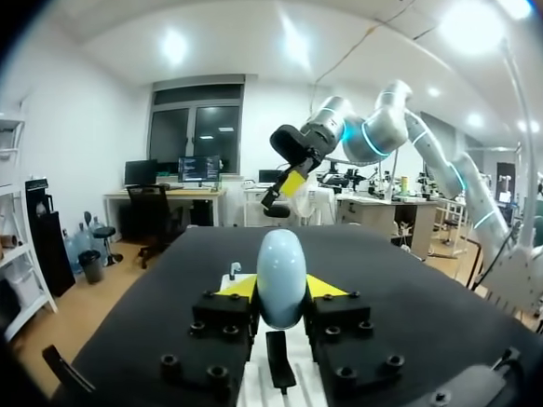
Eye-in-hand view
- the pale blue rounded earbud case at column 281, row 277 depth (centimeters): 8.9
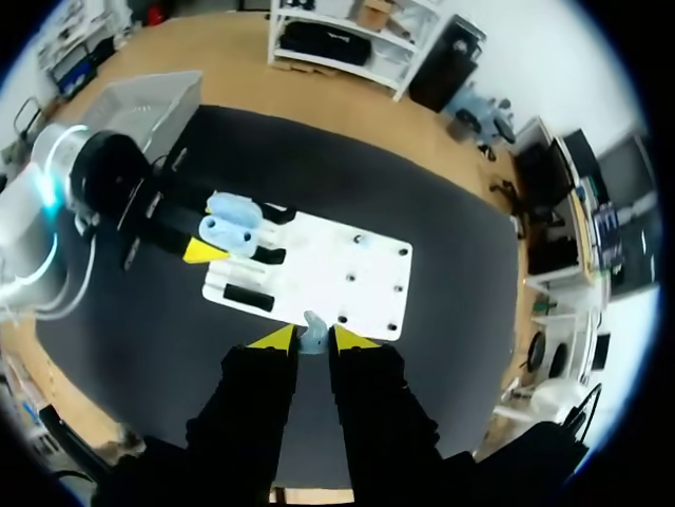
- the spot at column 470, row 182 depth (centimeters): 143.9
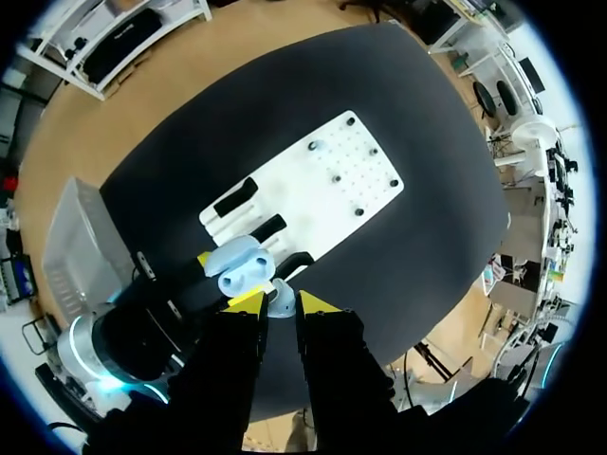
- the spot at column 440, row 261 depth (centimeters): 31.5
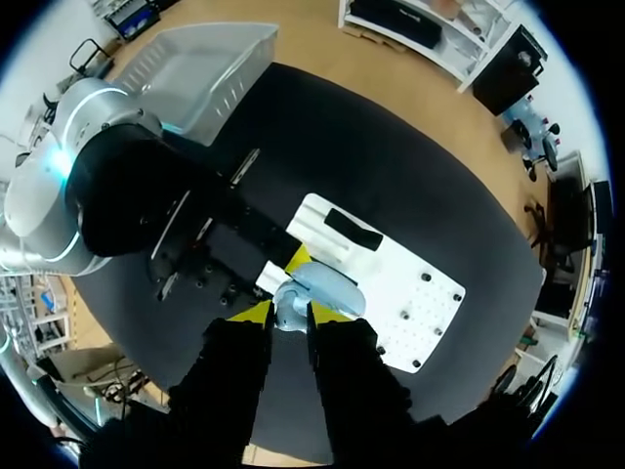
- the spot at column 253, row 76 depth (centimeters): 26.0
